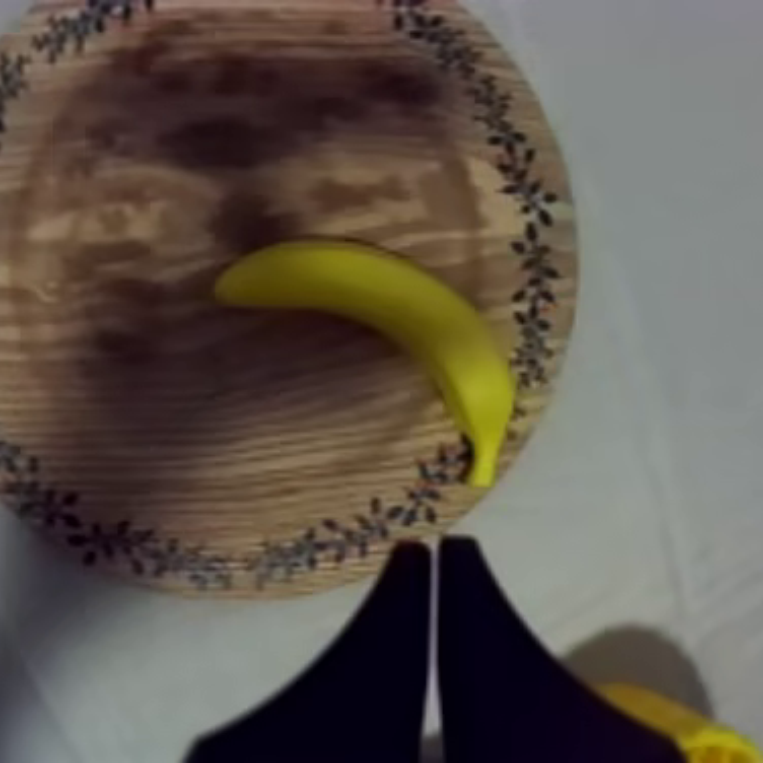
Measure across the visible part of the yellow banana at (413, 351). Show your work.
True span ≈ 12.5 cm
Endpoints: (271, 247), (508, 421)
Apparent span = √((508 − 271)² + (421 − 247)²) = 294 px
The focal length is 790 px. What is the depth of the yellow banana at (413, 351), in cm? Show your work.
Distance from the camera = focal length × true span / apparent span = 790 × 12.5 / 294 = 33.6 cm
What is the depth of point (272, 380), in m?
0.339
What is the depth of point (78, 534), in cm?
30.9
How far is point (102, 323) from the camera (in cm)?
31.2
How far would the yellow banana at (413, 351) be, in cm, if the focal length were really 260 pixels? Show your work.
Distance from the camera = focal length × true span / apparent span = 260 × 12.5 / 294 = 11.1 cm
